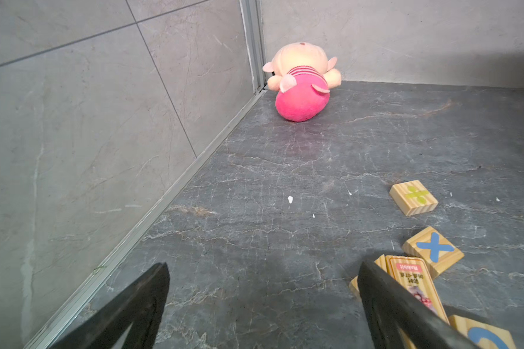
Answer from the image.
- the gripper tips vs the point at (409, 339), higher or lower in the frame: higher
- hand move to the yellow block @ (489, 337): right: 5.8 inches; down: 2.5 inches; forward: 0.2 inches
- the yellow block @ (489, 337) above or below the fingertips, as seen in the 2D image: below
